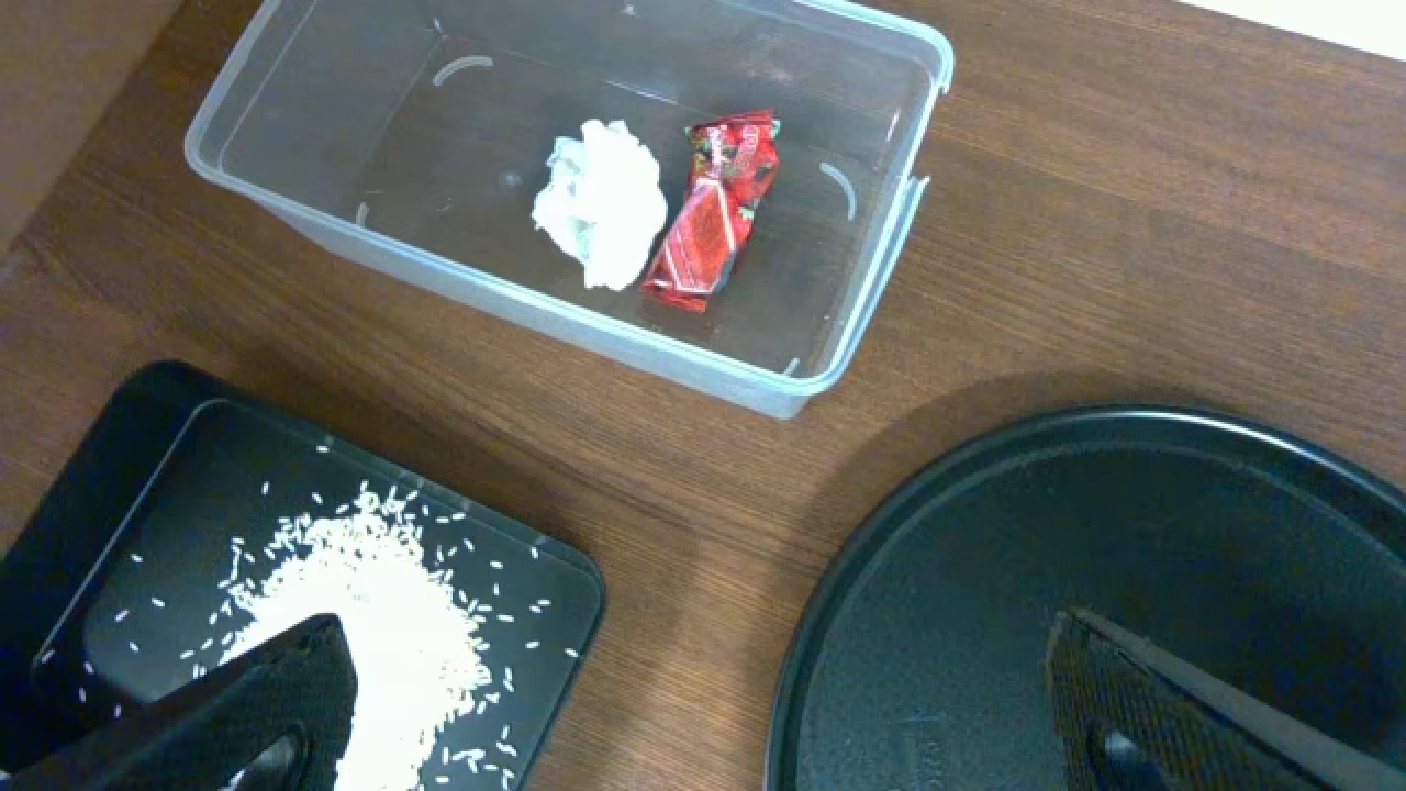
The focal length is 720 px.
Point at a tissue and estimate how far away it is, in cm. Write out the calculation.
Location: (603, 207)
Endpoints: (556, 243), (654, 161)
Span in the image = √((654 - 556)² + (243 - 161)²) = 128 px
Physical span ≈ 6.8 cm
Distance from the camera = focal length · physical span / span in the image = 720 · 6.8 / 128 = 38.2 cm
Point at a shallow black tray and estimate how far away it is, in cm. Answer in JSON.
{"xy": [159, 491], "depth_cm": 37.5}
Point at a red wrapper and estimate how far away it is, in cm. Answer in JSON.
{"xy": [734, 141], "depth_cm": 39.4}
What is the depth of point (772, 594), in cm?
35.4
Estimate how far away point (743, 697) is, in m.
0.341
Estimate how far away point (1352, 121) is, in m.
0.417
